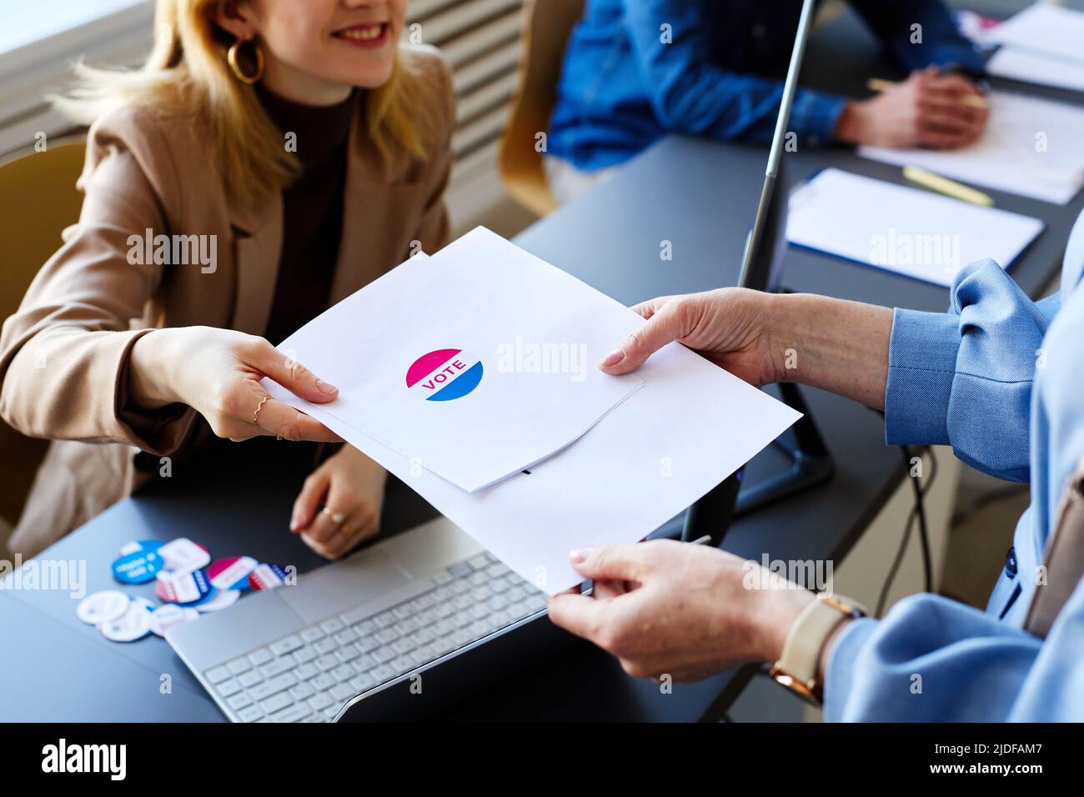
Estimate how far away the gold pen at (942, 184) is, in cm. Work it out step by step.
Opposite edges: (902, 171), (993, 203)
Actual size across the view ≈ 15.7 cm
Apparent size = √((993 - 902)² + (203 - 171)²) = 96 px
Focal length ≈ 1030 px
Distance from the camera = focal length × actual size / apparent size = 1030 × 15.7 / 96 = 168.4 cm
